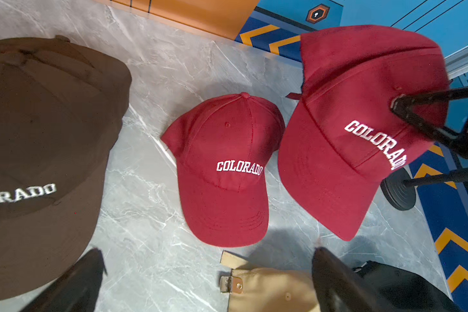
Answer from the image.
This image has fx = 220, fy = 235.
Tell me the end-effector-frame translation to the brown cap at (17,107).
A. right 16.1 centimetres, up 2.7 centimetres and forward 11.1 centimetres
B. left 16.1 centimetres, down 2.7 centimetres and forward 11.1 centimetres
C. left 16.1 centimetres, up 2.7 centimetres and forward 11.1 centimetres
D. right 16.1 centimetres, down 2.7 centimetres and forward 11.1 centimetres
C.
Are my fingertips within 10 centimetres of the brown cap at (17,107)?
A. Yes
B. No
B.
